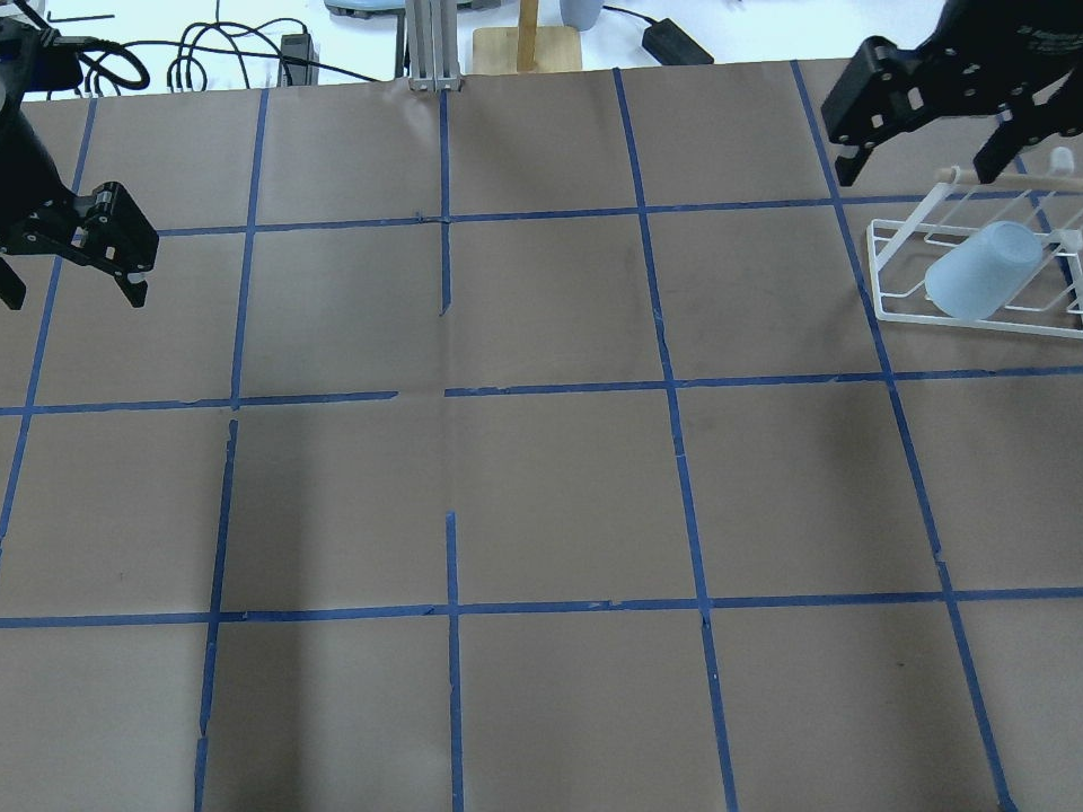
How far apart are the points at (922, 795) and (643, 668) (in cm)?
25.7
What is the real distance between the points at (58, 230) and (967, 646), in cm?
85.3
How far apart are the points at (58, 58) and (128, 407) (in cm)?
48.4
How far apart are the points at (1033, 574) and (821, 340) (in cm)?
30.5
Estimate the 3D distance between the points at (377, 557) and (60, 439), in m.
0.389
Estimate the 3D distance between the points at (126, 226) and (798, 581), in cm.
68.3
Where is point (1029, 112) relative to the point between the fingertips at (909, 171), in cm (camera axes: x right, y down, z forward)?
2.5, -1.3, -7.3
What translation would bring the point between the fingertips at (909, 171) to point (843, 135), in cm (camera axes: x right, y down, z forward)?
-6.8, -0.9, -4.5
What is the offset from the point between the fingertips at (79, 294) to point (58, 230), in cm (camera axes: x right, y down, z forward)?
2.2, -3.0, -8.0
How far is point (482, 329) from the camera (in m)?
0.912
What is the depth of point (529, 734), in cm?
73.5
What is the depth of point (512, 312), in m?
0.919
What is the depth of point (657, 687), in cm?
74.5
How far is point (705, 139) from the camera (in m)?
1.009
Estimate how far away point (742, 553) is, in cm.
79.6
